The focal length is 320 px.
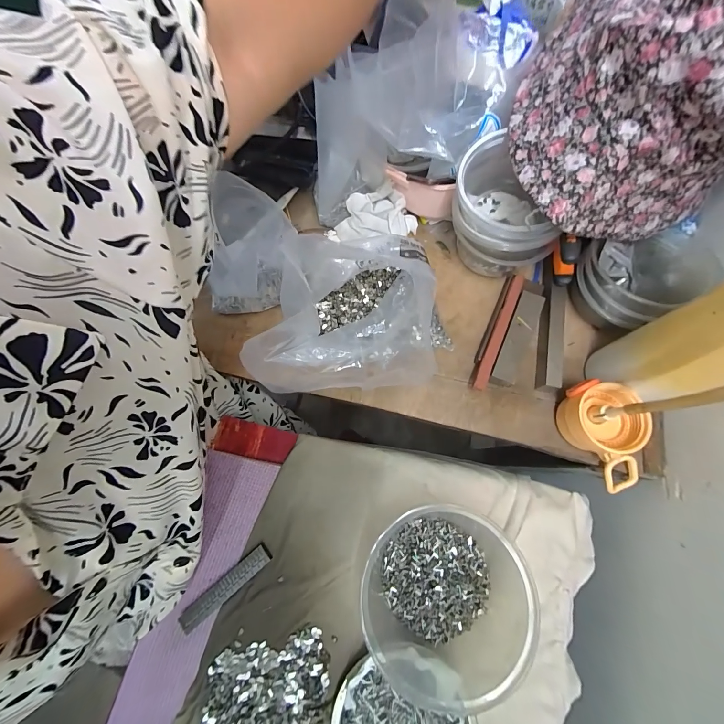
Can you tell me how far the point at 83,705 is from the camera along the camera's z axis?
78.6 centimetres

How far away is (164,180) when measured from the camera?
0.184 m

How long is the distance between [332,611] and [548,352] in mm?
351

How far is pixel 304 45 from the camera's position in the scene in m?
0.222

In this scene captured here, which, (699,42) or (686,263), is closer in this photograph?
(699,42)

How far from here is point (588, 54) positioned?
257 mm

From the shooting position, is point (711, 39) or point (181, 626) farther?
point (181, 626)

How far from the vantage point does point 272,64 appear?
8.40 inches

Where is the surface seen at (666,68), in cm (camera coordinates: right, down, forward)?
(19.3, -18.6, 20.3)

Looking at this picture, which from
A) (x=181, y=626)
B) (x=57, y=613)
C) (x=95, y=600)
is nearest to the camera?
(x=57, y=613)

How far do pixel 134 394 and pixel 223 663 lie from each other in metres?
0.287

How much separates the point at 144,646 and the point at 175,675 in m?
0.041

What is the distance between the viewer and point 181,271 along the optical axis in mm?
219

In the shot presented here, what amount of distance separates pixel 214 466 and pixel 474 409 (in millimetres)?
299

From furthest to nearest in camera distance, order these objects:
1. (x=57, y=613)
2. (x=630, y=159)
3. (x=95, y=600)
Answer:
(x=630, y=159) → (x=95, y=600) → (x=57, y=613)

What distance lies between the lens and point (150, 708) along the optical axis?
0.292m

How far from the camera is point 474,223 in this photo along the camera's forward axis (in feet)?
1.040

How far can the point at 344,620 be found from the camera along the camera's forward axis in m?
0.313

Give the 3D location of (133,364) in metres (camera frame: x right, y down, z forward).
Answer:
(-0.128, 0.001, 0.180)

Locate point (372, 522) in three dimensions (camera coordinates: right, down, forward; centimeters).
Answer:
(1.1, 17.0, 33.8)

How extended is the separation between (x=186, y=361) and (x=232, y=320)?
0.205 m

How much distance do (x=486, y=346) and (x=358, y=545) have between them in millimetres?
251
